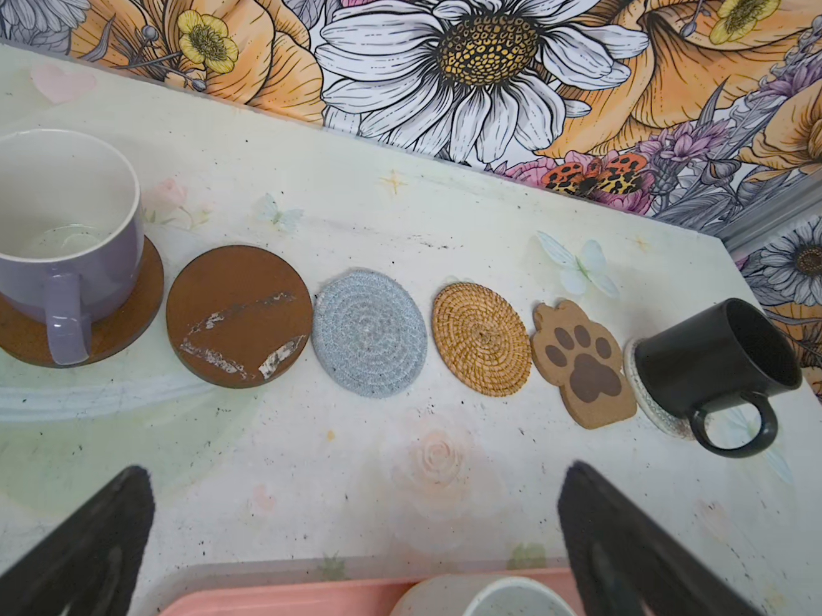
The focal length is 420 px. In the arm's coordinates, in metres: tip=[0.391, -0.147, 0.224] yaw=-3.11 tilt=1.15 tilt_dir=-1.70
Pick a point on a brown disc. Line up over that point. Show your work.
Brown disc: pixel (22, 338)
Going straight down, the gripper lands at: (235, 562)
Offset right in the picture ≈ -0.150 m
Offset up in the picture ≈ 0.106 m
Picture right, in the arm's axes = (cos(yaw), sin(yaw)) = (cos(-3.11), sin(-3.11)) = (-1.000, -0.032)
Picture up, in the arm's axes = (-sin(yaw), cos(yaw)) = (0.032, -1.000)
Move = offset right × picture right + offset up × picture up = -0.150 × (-1.000, -0.032) + 0.106 × (0.032, -1.000) = (0.153, -0.101) m
Target = tip + move = (0.391, -0.147) + (0.153, -0.101) = (0.544, -0.248) m
Length of the move = √(0.153² + (-0.101)²) = 0.183 m
Lined up already (within 0.02 m)? 0.183 ≥ 0.02, so no
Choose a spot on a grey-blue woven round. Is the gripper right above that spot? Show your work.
Grey-blue woven round: pixel (368, 333)
Going straight down, the gripper lands at: (235, 562)
Offset right in the picture ≈ 0.084 m
Offset up in the picture ≈ 0.148 m
Picture right, in the arm's axes = (cos(yaw), sin(yaw)) = (cos(-3.11), sin(-3.11)) = (-1.000, -0.032)
Picture up, in the arm's axes = (-sin(yaw), cos(yaw)) = (0.032, -1.000)
Move = offset right × picture right + offset up × picture up = 0.084 × (-1.000, -0.032) + 0.148 × (0.032, -1.000) = (-0.079, -0.151) m
Target = tip + move = (0.391, -0.147) + (-0.079, -0.151) = (0.312, -0.298) m
Length of the move = √((-0.079)² + (-0.151)²) = 0.170 m
Lined up (within 0.02 m)? 0.170 ≥ 0.02, so no
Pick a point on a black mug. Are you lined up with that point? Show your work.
Black mug: pixel (714, 358)
Going straight down, the gripper lands at: (235, 562)
Offset right in the picture ≈ 0.389 m
Offset up in the picture ≈ 0.140 m
Picture right, in the arm's axes = (cos(yaw), sin(yaw)) = (cos(-3.11), sin(-3.11)) = (-1.000, -0.032)
Picture up, in the arm's axes = (-sin(yaw), cos(yaw)) = (0.032, -1.000)
Move = offset right × picture right + offset up × picture up = 0.389 × (-1.000, -0.032) + 0.140 × (0.032, -1.000) = (-0.385, -0.152) m
Target = tip + move = (0.391, -0.147) + (-0.385, -0.152) = (0.006, -0.299) m
Length of the move = √((-0.385)² + (-0.152)²) = 0.414 m
Lined up (within 0.02 m)? 0.414 ≥ 0.02, so no
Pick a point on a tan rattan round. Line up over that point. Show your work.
Tan rattan round: pixel (482, 338)
Going straight down, the gripper lands at: (235, 562)
Offset right in the picture ≈ 0.199 m
Offset up in the picture ≈ 0.164 m
Picture right, in the arm's axes = (cos(yaw), sin(yaw)) = (cos(-3.11), sin(-3.11)) = (-1.000, -0.032)
Picture up, in the arm's axes = (-sin(yaw), cos(yaw)) = (0.032, -1.000)
Move = offset right × picture right + offset up × picture up = 0.199 × (-1.000, -0.032) + 0.164 × (0.032, -1.000) = (-0.194, -0.170) m
Target = tip + move = (0.391, -0.147) + (-0.194, -0.170) = (0.197, -0.317) m
Length of the move = √((-0.194)² + (-0.170)²) = 0.258 m
Lined up already (within 0.02 m)? 0.258 ≥ 0.02, so no
